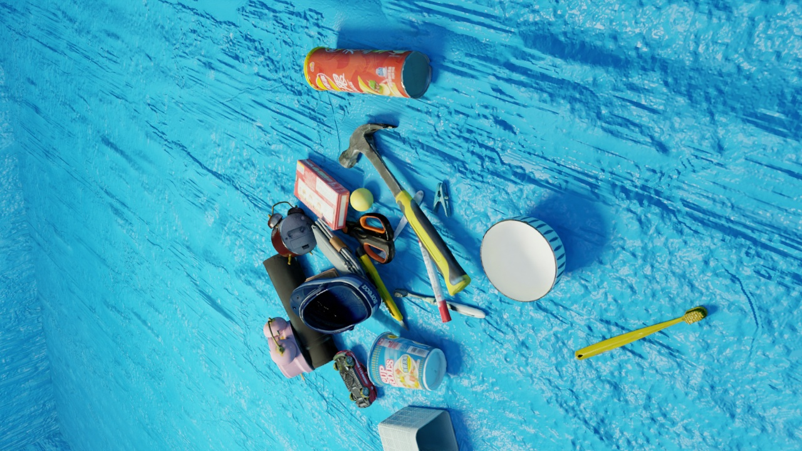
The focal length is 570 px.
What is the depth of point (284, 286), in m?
1.16
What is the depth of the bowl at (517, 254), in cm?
78.6
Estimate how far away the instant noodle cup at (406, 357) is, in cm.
99.2
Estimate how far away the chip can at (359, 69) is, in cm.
90.0
